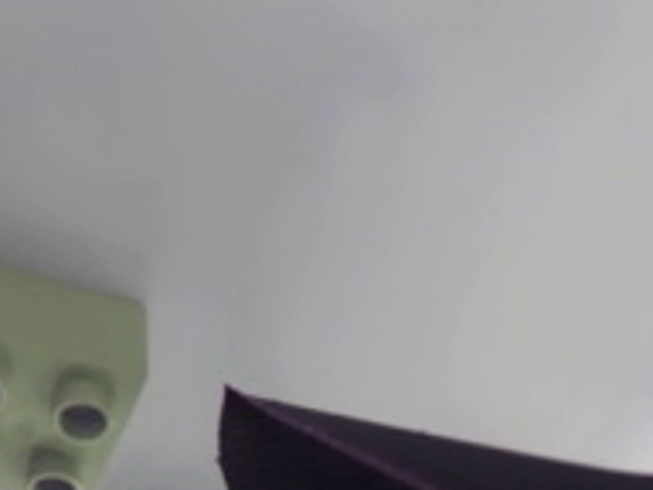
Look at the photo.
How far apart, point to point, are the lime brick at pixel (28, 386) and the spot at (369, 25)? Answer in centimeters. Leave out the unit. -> 7
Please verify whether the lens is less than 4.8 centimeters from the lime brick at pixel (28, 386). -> Nope
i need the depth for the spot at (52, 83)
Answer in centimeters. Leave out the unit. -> 10
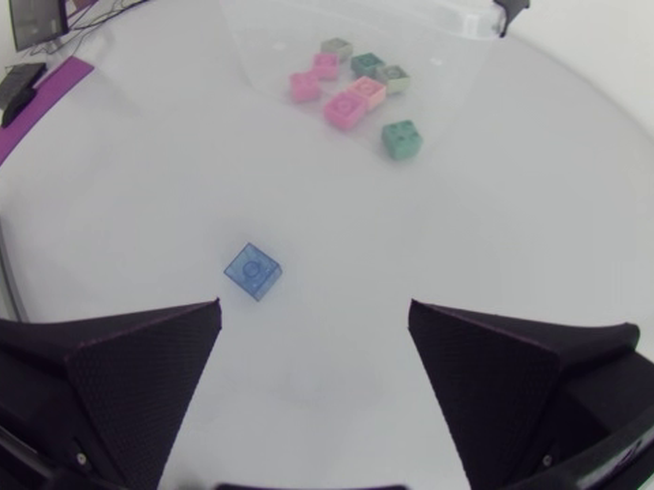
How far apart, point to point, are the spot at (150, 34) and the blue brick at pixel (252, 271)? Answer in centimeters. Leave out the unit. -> 60
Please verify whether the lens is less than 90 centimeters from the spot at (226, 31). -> Yep
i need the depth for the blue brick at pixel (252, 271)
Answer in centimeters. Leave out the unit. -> 23
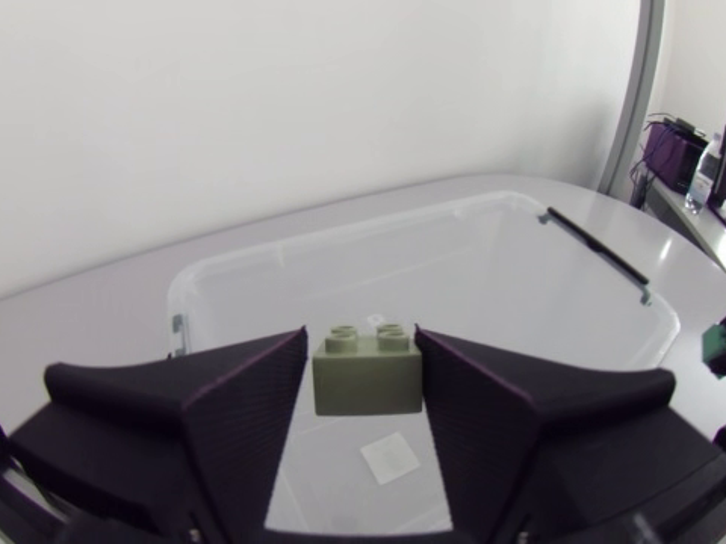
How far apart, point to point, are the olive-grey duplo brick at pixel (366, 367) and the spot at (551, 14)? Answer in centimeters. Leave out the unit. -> 92
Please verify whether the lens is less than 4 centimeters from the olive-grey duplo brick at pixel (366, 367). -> Nope
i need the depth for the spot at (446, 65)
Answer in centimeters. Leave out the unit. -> 54
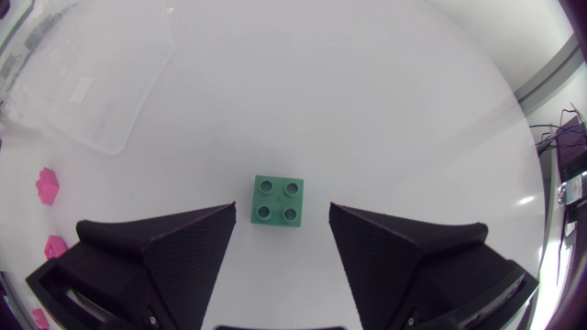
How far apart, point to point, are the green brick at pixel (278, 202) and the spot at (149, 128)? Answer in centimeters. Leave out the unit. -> 13
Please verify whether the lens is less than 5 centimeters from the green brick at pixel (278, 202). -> Nope
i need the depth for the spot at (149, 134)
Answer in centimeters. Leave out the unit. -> 15
